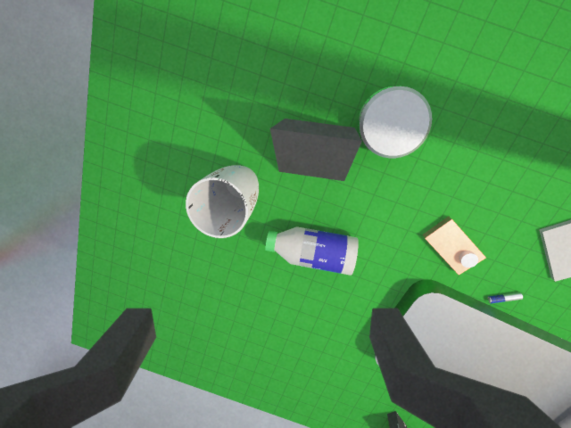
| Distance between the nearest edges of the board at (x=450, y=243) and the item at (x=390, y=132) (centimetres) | 12 |
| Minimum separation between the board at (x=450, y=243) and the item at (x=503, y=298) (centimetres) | 7 |
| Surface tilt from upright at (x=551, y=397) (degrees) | 90 |
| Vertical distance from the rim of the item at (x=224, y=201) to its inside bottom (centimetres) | 11 |
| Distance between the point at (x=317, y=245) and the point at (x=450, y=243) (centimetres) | 19 |
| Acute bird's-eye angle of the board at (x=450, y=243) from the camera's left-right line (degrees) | 45 |
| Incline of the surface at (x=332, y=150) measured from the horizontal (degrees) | 57 |
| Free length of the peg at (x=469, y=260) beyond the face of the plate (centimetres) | 1 |
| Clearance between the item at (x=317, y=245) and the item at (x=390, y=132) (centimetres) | 12 |
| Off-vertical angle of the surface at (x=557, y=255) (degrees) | 90 |
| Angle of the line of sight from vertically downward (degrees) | 23 |
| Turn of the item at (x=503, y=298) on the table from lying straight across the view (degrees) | 16 |
